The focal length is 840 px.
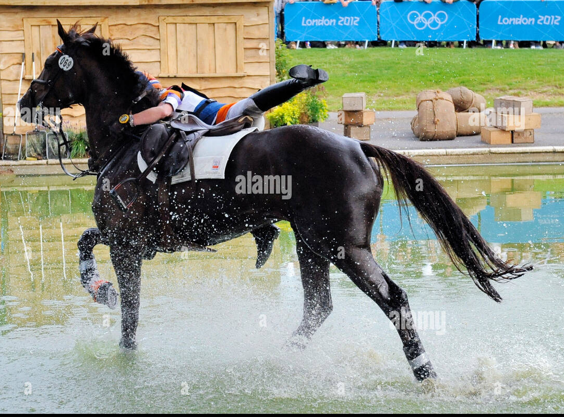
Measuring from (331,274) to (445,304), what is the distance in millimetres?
1294

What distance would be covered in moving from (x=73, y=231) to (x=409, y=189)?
15.9ft

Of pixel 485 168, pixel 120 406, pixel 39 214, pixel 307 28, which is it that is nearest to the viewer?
pixel 120 406

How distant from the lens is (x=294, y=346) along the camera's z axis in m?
5.99

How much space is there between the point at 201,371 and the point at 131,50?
9.07 metres

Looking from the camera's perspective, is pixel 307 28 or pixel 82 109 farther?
pixel 307 28

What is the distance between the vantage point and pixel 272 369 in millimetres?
5607

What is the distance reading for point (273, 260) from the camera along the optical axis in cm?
831

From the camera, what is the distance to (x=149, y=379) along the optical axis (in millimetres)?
5414

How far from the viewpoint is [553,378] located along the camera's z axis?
5.29 metres

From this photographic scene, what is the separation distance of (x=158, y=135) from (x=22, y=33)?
8875 millimetres

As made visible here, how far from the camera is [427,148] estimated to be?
43.9ft

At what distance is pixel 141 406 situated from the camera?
500 cm

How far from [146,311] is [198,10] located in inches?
309

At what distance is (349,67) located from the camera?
2039 centimetres

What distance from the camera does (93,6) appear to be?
1344cm

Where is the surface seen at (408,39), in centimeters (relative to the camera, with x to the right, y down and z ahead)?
(325, -432, 2166)

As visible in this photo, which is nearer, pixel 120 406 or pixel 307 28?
pixel 120 406

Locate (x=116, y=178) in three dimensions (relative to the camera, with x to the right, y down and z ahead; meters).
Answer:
(-1.13, -0.21, 5.72)

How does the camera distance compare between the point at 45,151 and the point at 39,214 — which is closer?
the point at 39,214

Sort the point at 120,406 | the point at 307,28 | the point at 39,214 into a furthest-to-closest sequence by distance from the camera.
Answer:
the point at 307,28
the point at 39,214
the point at 120,406

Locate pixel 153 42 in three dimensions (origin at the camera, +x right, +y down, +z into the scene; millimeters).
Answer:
(-2096, -2699, 13665)

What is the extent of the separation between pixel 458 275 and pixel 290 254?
5.60 ft
